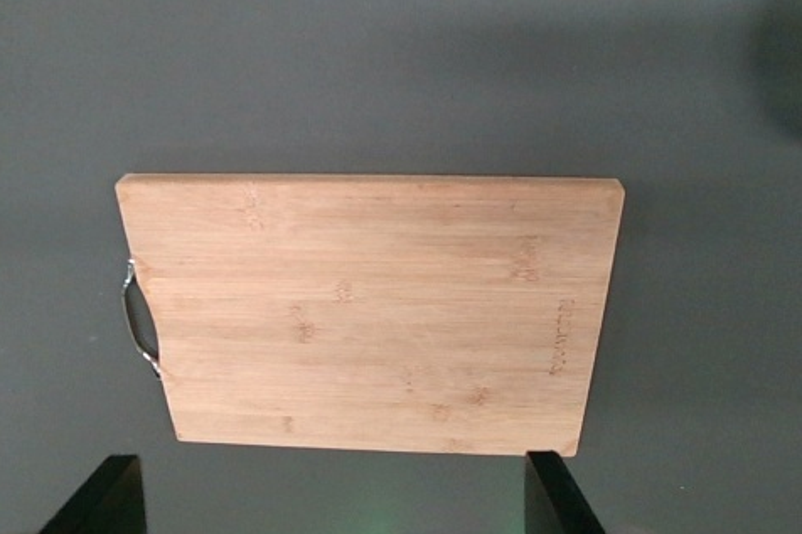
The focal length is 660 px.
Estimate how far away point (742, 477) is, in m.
0.538
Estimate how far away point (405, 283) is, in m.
0.452
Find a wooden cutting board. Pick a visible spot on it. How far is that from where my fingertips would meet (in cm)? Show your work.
Where the fingertips would meet: at (336, 494), depth ≈ 16.4 cm
Wooden cutting board: at (336, 312), depth ≈ 46.8 cm
Forward = object depth - fingertip depth = 46.8 - 16.4 = 30.4 cm
Right of the fingertips ≈ -1.9 cm
Down from the fingertips ≈ -1.6 cm
Straight-line distance = sqrt(forward^2 + right^2 + down^2) = sqrt(30.4^2 + (-1.9)^2 + (-1.6)^2) = 30.5 cm
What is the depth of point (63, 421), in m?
0.563
